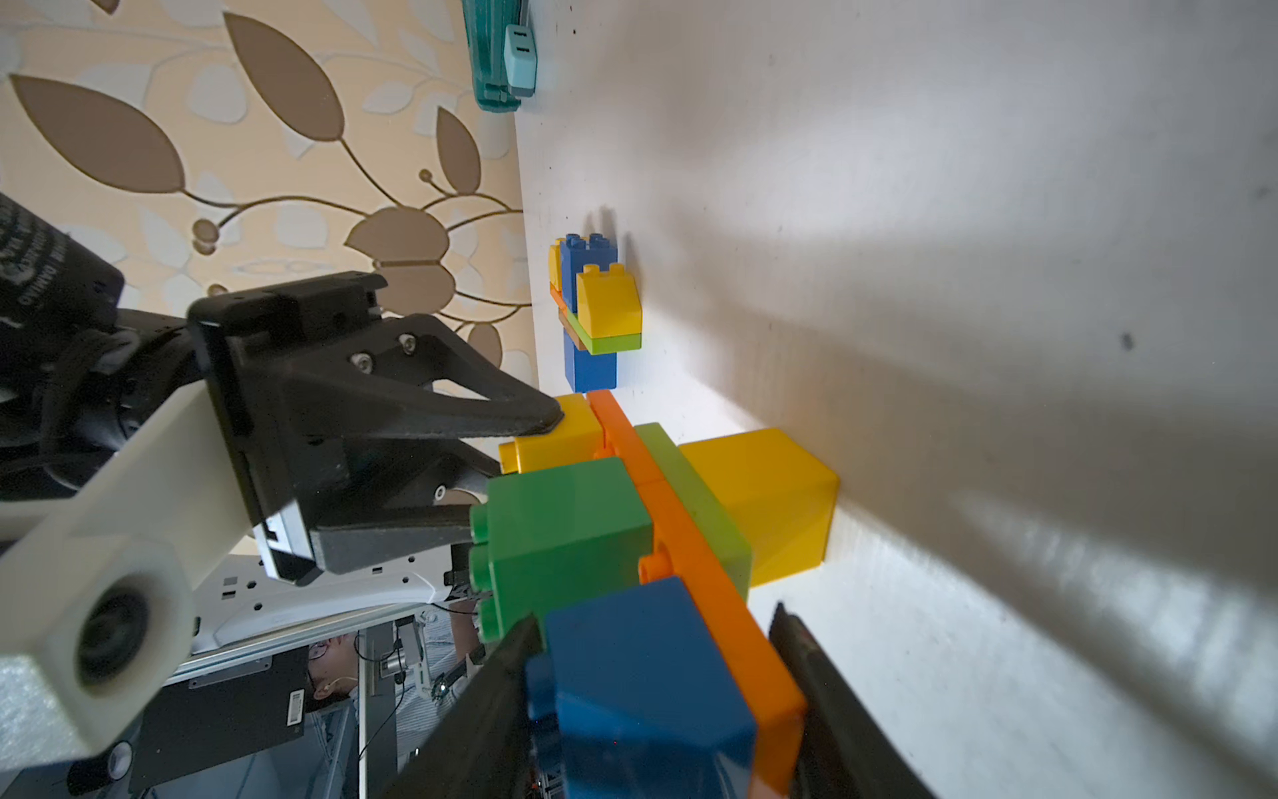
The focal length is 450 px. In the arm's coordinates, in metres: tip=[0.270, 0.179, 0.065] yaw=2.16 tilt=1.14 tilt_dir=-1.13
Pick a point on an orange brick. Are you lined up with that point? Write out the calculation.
Orange brick: pixel (681, 556)
Where the gripper would land if it went straight down: (858, 565)
Gap right in the image ≈ -0.002 m
Gap up in the image ≈ 0.018 m
Image right, in the arm's axes = (cos(yaw), sin(yaw)) = (cos(2.16), sin(2.16)) = (-0.556, 0.831)
Image up, in the arm's axes = (-sin(yaw), cos(yaw)) = (-0.831, -0.556)
Move = gap right × image right + gap up × image up = -0.002 × (-0.556, 0.831) + 0.018 × (-0.831, -0.556) = (-0.014, -0.012) m
New position = tip + move = (0.270, 0.179) + (-0.014, -0.012) = (0.256, 0.167) m
Length of the move = √((-0.014)² + (-0.012)²) = 0.018 m
Lined up (within 0.02 m)? 0.018 < 0.02, so yes
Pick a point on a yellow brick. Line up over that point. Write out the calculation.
Yellow brick: pixel (774, 487)
Where the gripper would land if it went straight down: (858, 565)
Gap right in the image ≈ -0.017 m
Gap up in the image ≈ 0.017 m
Image right, in the arm's axes = (cos(yaw), sin(yaw)) = (cos(2.16), sin(2.16)) = (-0.556, 0.831)
Image up, in the arm's axes = (-sin(yaw), cos(yaw)) = (-0.831, -0.556)
Move = gap right × image right + gap up × image up = -0.017 × (-0.556, 0.831) + 0.017 × (-0.831, -0.556) = (-0.005, -0.024) m
New position = tip + move = (0.270, 0.179) + (-0.005, -0.024) = (0.265, 0.155) m
Length of the move = √((-0.005)² + (-0.024)²) = 0.025 m
Lined up before the move (within 0.02 m)? 0.025 ≥ 0.02, so no
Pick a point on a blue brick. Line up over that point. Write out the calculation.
Blue brick: pixel (579, 251)
Where the gripper would land if it went straight down: (858, 565)
Gap right in the image ≈ -0.194 m
Gap up in the image ≈ 0.067 m
Image right, in the arm's axes = (cos(yaw), sin(yaw)) = (cos(2.16), sin(2.16)) = (-0.556, 0.831)
Image up, in the arm's axes = (-sin(yaw), cos(yaw)) = (-0.831, -0.556)
Move = gap right × image right + gap up × image up = -0.194 × (-0.556, 0.831) + 0.067 × (-0.831, -0.556) = (0.052, -0.198) m
New position = tip + move = (0.270, 0.179) + (0.052, -0.198) = (0.322, -0.019) m
Length of the move = √(0.052² + (-0.198)²) = 0.205 m
Lined up before the move (within 0.02 m)? 0.205 ≥ 0.02, so no
